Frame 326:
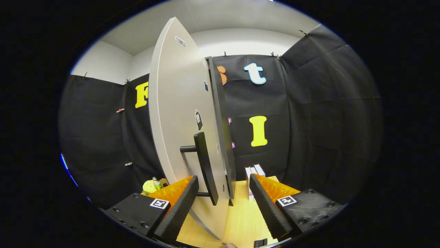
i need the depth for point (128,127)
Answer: 98 cm.
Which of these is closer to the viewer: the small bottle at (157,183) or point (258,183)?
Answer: Point (258,183).
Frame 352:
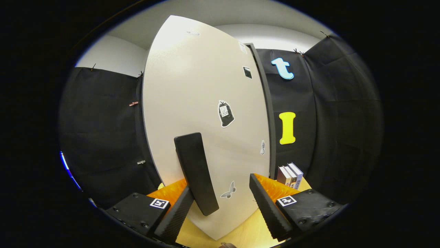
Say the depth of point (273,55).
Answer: 95 cm.
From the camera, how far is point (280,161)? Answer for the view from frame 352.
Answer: 104 cm.
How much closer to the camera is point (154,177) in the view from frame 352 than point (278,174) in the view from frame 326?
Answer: 23 cm.
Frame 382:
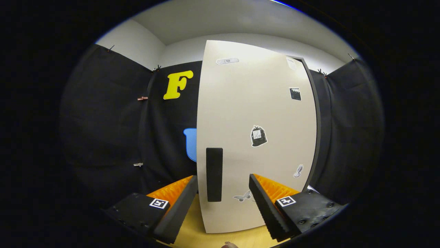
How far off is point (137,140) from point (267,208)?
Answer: 112 cm.
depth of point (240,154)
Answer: 24 cm.
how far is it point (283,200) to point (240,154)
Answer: 17 cm.
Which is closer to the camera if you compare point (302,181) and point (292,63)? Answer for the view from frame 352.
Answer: Point (302,181).
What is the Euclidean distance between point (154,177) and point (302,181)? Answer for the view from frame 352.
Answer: 143 cm.
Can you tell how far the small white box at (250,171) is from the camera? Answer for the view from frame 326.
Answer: 72 cm.
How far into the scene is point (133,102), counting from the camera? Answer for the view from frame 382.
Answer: 80 cm.
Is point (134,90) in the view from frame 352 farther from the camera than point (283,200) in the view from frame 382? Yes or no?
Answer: Yes.
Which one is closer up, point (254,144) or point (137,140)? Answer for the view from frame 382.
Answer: Point (254,144).
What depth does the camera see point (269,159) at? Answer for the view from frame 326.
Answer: 117 cm.
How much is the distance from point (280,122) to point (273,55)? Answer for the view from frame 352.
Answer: 90 cm.
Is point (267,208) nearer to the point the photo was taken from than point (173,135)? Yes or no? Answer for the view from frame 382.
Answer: Yes.
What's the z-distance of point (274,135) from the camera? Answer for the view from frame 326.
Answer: 115 cm.
